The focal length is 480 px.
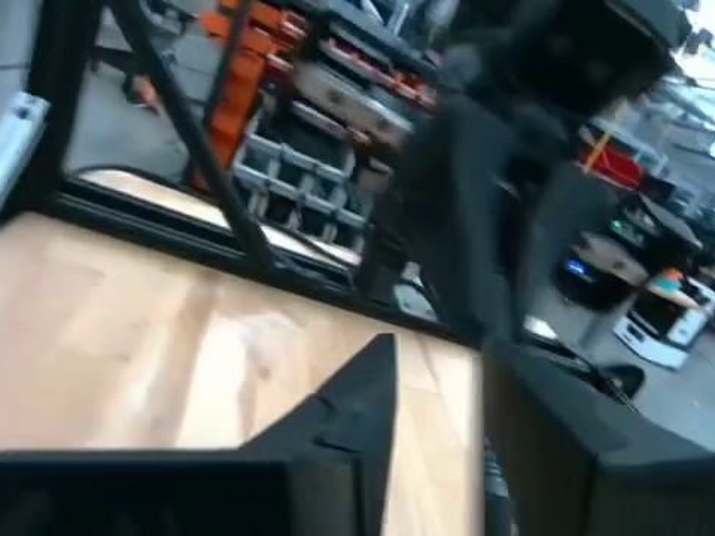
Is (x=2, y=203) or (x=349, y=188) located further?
(x=349, y=188)

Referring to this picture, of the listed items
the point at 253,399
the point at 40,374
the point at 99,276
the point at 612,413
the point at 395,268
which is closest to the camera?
the point at 612,413

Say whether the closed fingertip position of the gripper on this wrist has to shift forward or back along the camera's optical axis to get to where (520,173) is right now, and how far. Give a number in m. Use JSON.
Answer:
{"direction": "forward", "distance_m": 0.075}

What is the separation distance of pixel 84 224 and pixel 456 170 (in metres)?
0.439

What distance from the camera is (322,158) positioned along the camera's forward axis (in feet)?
6.597

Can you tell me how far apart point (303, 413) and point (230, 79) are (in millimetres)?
2321

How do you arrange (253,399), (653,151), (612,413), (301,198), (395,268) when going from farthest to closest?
1. (653,151)
2. (301,198)
3. (395,268)
4. (253,399)
5. (612,413)

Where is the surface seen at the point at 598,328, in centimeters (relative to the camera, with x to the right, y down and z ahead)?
(147.1, 36.9, 284.5)

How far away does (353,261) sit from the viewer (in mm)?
647

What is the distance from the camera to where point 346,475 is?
0.055 m

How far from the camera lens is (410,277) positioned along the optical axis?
1.890ft

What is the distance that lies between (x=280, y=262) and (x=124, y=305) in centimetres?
17.8

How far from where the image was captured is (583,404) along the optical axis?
0.067 m

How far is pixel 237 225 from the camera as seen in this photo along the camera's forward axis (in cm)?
50.6

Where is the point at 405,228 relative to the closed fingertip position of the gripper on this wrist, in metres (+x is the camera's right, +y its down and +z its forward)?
(0.000, -0.034, 0.072)

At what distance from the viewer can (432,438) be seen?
16.38 inches

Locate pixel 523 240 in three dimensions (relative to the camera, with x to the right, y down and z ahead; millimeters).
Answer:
(57, -10, 162)

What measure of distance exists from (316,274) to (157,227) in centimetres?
17.3

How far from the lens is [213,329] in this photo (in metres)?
0.426

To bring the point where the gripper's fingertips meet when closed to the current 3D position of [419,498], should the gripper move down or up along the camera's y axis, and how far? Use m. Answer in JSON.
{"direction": "down", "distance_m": 0.149}

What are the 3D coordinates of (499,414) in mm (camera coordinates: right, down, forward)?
(26, 27, 88)

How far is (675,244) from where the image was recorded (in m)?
0.203

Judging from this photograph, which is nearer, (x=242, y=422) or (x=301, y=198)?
(x=242, y=422)

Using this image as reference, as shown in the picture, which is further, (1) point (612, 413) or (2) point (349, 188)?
(2) point (349, 188)

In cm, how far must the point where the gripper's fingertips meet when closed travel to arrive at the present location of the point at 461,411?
39.2

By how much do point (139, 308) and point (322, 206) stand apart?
1671 millimetres

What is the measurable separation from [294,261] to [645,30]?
1.477 ft
